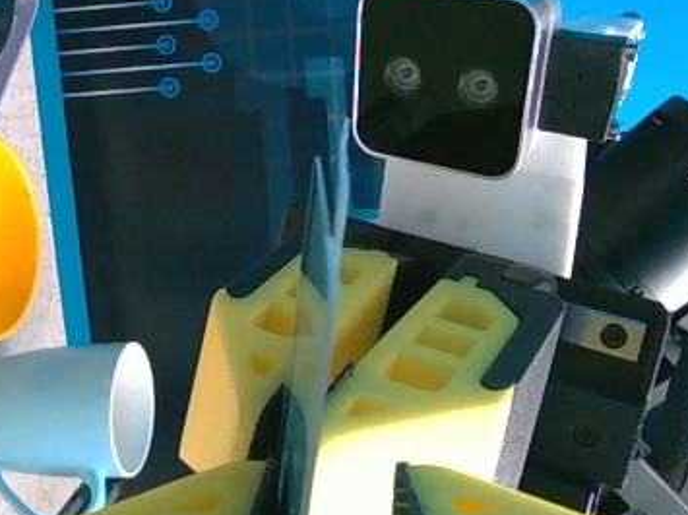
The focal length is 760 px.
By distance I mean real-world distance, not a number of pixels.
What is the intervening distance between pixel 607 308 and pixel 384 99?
73 mm

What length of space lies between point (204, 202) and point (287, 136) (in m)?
0.096

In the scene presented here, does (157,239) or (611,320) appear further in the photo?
(157,239)

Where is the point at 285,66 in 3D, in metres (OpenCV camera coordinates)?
(-0.051, -0.166, 0.650)

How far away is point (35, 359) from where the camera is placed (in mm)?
469

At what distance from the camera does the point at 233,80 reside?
2.146 ft

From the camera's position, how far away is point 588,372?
181mm

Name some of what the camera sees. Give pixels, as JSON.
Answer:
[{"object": "card", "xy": [322, 285]}]

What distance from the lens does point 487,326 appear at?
14.7cm

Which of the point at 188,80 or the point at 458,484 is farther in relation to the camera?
the point at 188,80

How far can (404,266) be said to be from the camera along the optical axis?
0.579 feet

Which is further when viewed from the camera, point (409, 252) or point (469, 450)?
point (409, 252)

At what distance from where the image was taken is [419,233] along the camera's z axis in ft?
0.669

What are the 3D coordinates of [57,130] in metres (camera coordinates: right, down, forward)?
(-0.253, -0.112, 0.655)

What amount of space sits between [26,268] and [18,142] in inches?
6.02

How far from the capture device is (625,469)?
173 mm

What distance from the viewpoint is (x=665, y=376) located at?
0.256 meters

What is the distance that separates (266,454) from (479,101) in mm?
98
